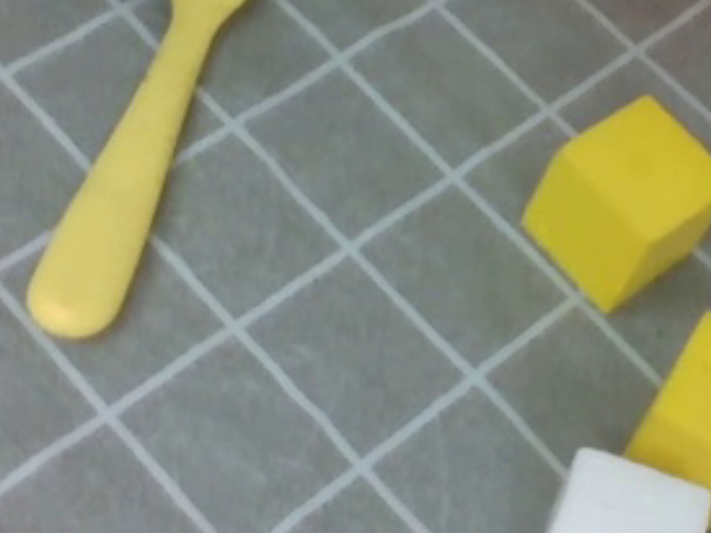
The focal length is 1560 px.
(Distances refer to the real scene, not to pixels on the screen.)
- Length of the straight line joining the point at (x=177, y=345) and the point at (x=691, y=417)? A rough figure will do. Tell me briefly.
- Somewhere around 5 inches.
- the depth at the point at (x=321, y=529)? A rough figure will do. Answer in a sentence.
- I'd estimate 15 inches.
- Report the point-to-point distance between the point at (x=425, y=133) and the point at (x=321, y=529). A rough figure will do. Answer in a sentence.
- It's about 5 inches.
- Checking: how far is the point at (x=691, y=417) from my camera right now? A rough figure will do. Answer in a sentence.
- I'd estimate 14 inches.
